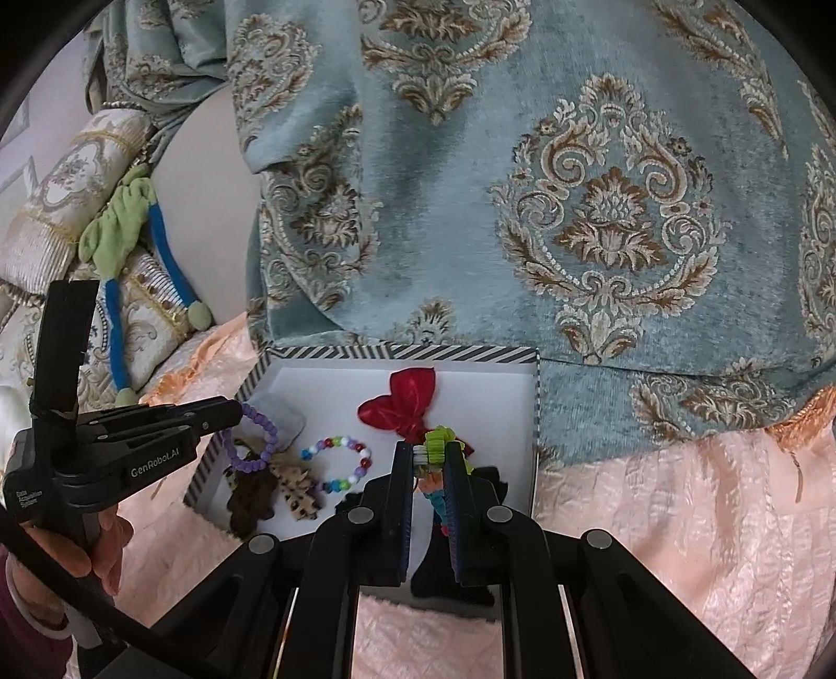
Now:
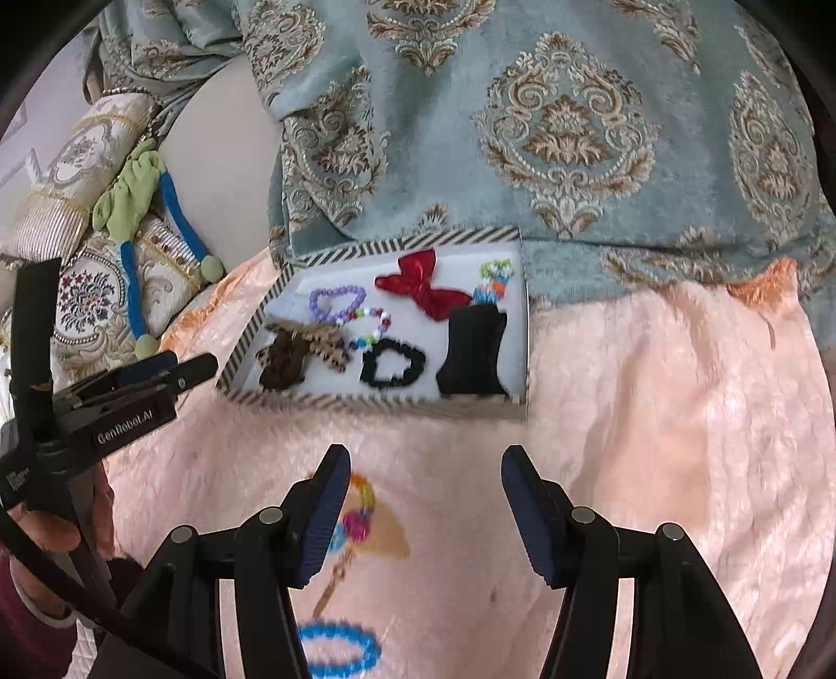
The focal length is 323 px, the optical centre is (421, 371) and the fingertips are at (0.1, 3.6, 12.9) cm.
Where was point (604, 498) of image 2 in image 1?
out of view
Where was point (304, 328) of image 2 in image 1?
[273, 454]
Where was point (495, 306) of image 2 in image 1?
[496, 469]
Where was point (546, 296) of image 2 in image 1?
[560, 453]
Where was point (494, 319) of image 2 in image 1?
[493, 489]
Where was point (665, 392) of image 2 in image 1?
[673, 574]
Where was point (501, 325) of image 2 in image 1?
[501, 495]
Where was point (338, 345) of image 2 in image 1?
[309, 491]
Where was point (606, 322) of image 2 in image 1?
[625, 488]
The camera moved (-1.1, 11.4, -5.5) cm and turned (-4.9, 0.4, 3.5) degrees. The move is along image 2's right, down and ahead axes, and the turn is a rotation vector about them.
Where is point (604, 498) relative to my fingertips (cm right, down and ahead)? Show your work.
In image 1: out of view, so can't triangulate
Estimated depth ≈ 17.0 cm
Right of the camera ≈ 11.7 cm
Down from the camera ≈ 8.1 cm
Offset = (right, down, depth) − fingertips = (11.7, 8.1, 17.0) − (0.1, 3.6, 12.9) = (11.6, 4.5, 4.1) cm
Would the fingertips close on that exact spot? no
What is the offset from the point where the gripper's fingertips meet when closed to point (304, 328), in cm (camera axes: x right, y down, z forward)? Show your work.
In image 1: (273, 454)
Lens distortion: too large to triangulate
Estimated depth ≈ 33.6 cm
Right of the camera ≈ -12.8 cm
Down from the camera ≈ -4.7 cm
Offset = (right, down, depth) − fingertips = (-12.8, -4.7, 33.6) − (0.1, 3.6, 12.9) = (-12.9, -8.3, 20.7) cm
Would the fingertips close on that exact spot? no
